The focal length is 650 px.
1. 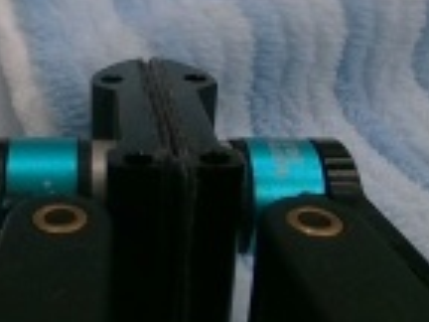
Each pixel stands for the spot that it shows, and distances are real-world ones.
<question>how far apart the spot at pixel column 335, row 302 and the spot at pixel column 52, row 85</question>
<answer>approximately 6 cm</answer>
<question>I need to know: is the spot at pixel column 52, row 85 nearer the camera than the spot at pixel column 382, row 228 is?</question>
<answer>no</answer>
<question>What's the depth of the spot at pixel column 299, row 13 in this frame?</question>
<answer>approximately 12 cm</answer>
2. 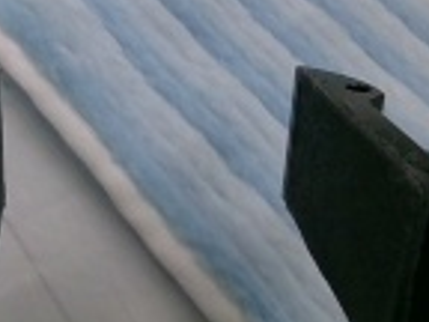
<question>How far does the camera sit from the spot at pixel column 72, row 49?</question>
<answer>approximately 14 cm</answer>
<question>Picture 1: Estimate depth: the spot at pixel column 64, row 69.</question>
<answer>approximately 11 cm</answer>
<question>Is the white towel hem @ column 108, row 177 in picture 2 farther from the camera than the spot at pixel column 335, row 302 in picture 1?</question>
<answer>yes</answer>
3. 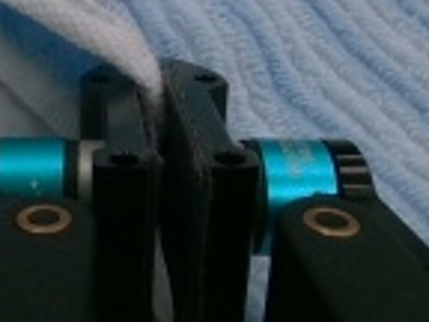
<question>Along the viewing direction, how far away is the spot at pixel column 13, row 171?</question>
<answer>approximately 8 cm</answer>
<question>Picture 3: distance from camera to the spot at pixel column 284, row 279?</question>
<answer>approximately 7 cm</answer>
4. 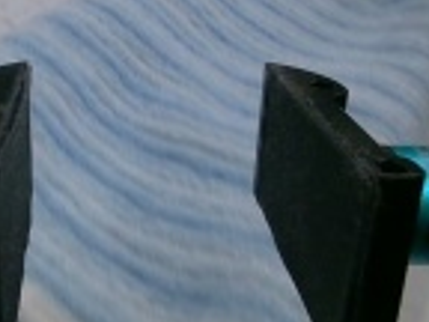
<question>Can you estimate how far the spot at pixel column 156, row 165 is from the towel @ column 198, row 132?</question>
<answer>approximately 2 cm</answer>
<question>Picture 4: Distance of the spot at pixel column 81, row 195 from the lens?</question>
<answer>approximately 18 cm</answer>
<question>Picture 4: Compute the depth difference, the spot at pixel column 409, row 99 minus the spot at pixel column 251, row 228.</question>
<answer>approximately 8 cm</answer>
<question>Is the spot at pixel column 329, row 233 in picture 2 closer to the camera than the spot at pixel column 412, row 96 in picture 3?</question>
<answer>yes</answer>
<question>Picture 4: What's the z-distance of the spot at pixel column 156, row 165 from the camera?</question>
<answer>approximately 20 cm</answer>
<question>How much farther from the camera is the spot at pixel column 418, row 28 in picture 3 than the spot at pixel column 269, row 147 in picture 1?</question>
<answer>7 cm</answer>
